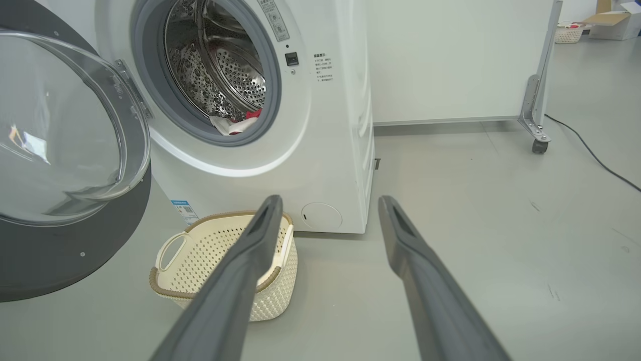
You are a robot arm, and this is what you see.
Operator: please estimate depth for point <595, 310>
I need it in metres.
Robot: 0.454
Operator: Which is nearer to us in this shot, point <476, 191> or point <524, 217>?
Robot: point <524, 217>
Operator: How far is point <122, 30> from me, looking through this camera, in metres?
Robot: 0.477
Operator: I'd like the distance from the camera to point <104, 280>. I need it in metres.
Robot: 0.731
Operator: How long would a straight line from point <448, 113> to point <524, 217> be, in metres?
Robot: 0.547
Operator: From where this photo was taken, how far away is point <183, 129>, in metres?
Robot: 0.592
